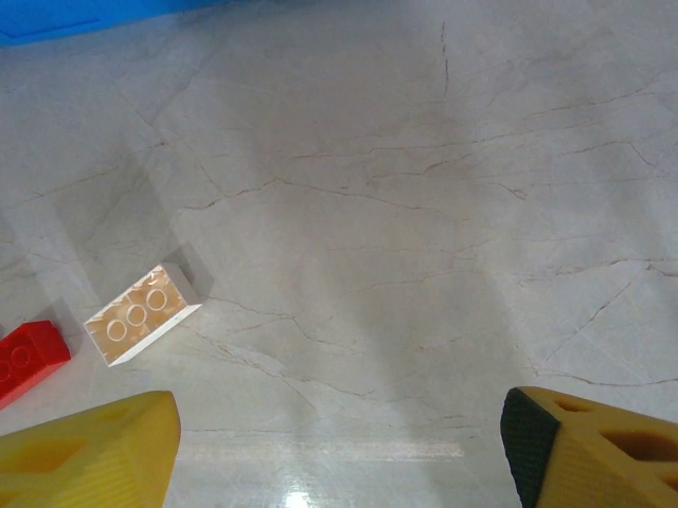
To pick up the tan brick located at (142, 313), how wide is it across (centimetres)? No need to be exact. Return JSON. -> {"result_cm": 3}
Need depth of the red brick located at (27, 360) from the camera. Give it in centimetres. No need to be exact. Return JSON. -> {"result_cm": 26}
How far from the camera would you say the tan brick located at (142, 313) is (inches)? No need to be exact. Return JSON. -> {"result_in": 10}
